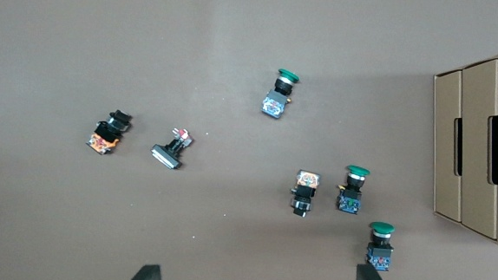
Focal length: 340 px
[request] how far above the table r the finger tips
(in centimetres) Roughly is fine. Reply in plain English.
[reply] The fingertips are 42 cm off the table.
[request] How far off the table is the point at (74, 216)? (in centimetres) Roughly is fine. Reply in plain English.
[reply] The point at (74, 216) is 0 cm above the table.
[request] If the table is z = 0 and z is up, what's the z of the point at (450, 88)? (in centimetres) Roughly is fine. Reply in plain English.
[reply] Measured up from the table, the point at (450, 88) is at 5 cm.
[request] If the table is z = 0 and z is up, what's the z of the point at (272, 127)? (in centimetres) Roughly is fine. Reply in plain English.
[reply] Relative to the table, the height of the point at (272, 127) is 0 cm.
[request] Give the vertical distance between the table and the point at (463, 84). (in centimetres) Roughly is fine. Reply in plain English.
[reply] Measured up from the table, the point at (463, 84) is at 9 cm.
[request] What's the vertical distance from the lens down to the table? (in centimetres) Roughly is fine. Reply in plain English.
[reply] The camera is 58 cm above the table.
